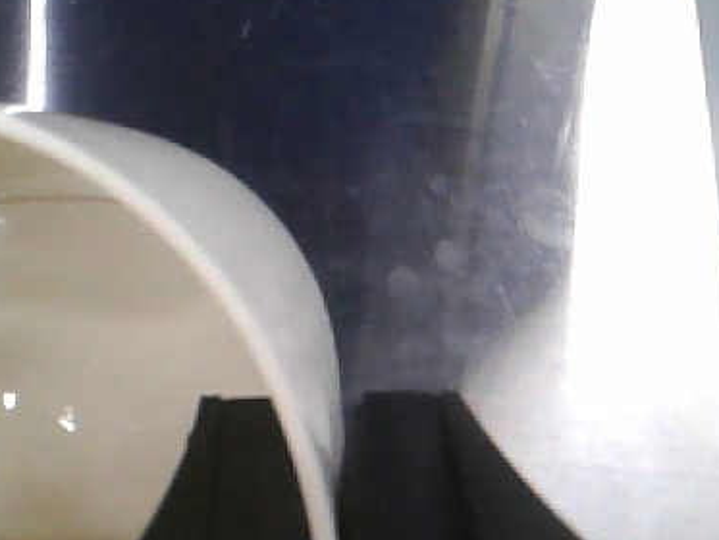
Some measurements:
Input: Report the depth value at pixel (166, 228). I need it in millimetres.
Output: 88 millimetres
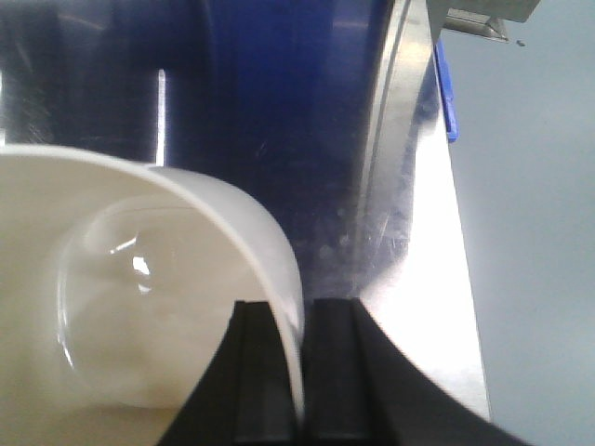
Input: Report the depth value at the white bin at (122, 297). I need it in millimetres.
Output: 170 millimetres
